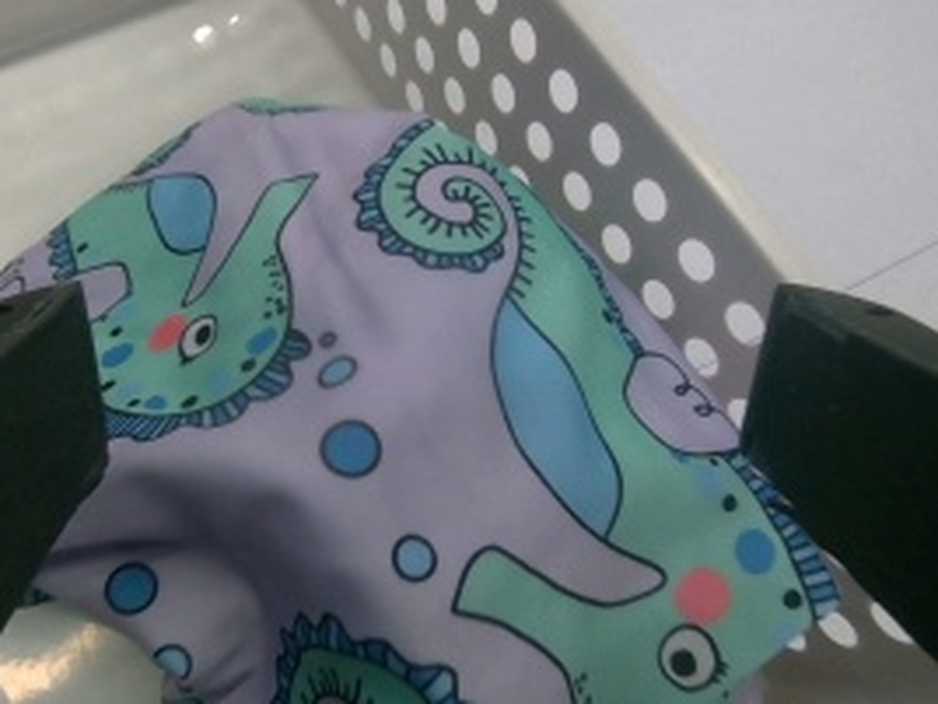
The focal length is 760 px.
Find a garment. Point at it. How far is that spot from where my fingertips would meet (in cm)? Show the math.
Where the fingertips would meet: pixel (404, 359), depth: about 10.8 cm
Garment: pixel (456, 565), depth: about 10.3 cm
Ahead = object depth - fingertip depth = 10.3 - 10.8 = -0.5 cm
Right of the fingertips: about 0.7 cm
Down from the fingertips: about 2.8 cm
Total distance = sqrt(ahead^2 + right^2 + down^2) = sqrt((-0.5)^2 + 0.7^2 + 2.8^2) = 2.9 cm
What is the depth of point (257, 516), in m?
0.107
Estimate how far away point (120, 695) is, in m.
0.170
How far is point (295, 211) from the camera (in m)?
0.135
